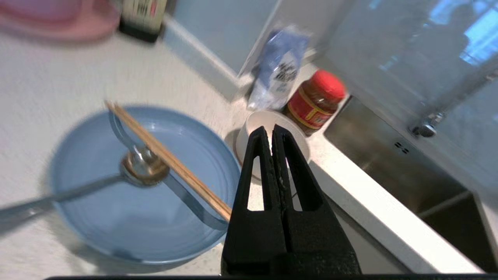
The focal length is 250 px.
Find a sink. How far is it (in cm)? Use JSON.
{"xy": [392, 155], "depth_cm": 88.7}
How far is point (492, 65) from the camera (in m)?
0.79
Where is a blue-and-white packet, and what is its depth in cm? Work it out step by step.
Pixel: (278, 71)
Edges: (259, 64), (297, 76)
Span in pixels = √((297 - 259)² + (76 - 64)²) = 40 px
Actual span ≈ 8.0 cm
Distance from the camera = focal length · actual span / span in pixels = 250 · 8.0 / 40 = 50.0 cm
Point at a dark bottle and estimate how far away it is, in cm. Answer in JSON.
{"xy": [142, 17], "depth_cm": 45.2}
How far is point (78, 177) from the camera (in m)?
0.25
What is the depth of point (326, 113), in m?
0.47
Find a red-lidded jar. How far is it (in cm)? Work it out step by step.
Pixel: (317, 99)
Edges: (299, 85), (332, 115)
Span in pixels = √((332 - 299)² + (115 - 85)²) = 45 px
Actual span ≈ 8.4 cm
Distance from the camera = focal length · actual span / span in pixels = 250 · 8.4 / 45 = 46.7 cm
